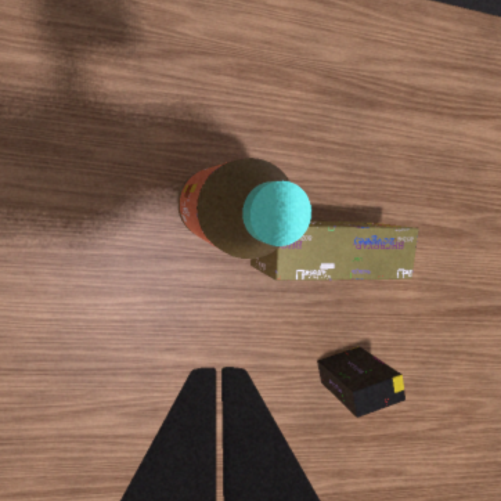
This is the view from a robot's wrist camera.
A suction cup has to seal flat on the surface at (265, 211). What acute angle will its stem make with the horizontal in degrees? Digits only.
90
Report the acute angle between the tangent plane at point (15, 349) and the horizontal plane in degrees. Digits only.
0
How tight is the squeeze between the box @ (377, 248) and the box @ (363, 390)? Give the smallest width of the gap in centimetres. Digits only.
8.1
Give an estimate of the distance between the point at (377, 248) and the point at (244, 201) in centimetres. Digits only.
15.5
